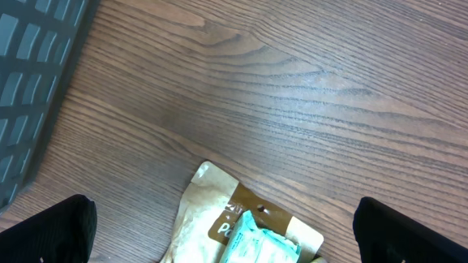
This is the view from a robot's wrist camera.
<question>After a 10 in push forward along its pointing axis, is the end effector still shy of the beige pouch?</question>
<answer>nope</answer>
